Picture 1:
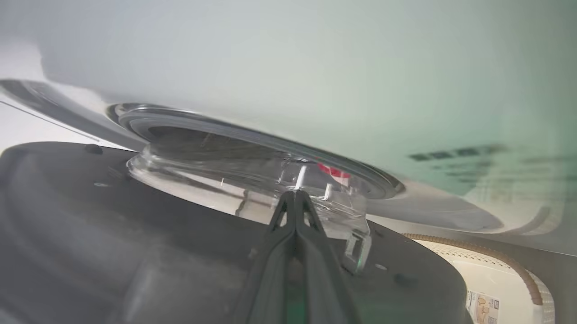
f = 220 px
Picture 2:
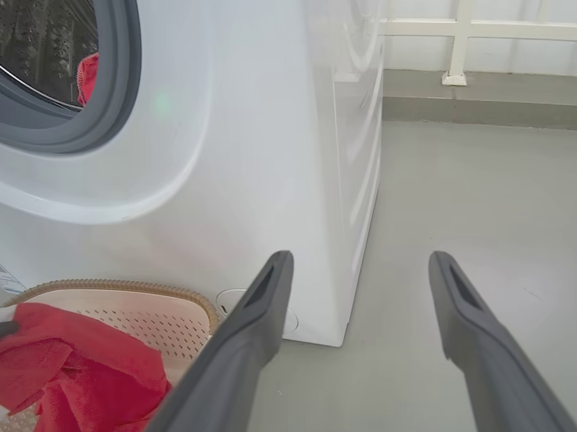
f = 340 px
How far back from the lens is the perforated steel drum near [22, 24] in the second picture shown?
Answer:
Looking through the camera, the perforated steel drum near [22, 24] in the second picture shown is about 591 millimetres away.
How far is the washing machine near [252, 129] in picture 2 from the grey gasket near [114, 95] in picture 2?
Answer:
In the real scene, the washing machine near [252, 129] in picture 2 and the grey gasket near [114, 95] in picture 2 are separated by 131 millimetres, point to point.
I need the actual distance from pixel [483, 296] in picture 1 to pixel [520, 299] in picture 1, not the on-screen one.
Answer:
The 3D distance between pixel [483, 296] in picture 1 and pixel [520, 299] in picture 1 comes to 65 millimetres.
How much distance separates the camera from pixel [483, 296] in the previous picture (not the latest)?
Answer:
The distance from the camera to pixel [483, 296] in the previous picture (not the latest) is 393 millimetres.
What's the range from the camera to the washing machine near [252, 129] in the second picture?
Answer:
Looking through the camera, the washing machine near [252, 129] in the second picture is about 274 millimetres away.
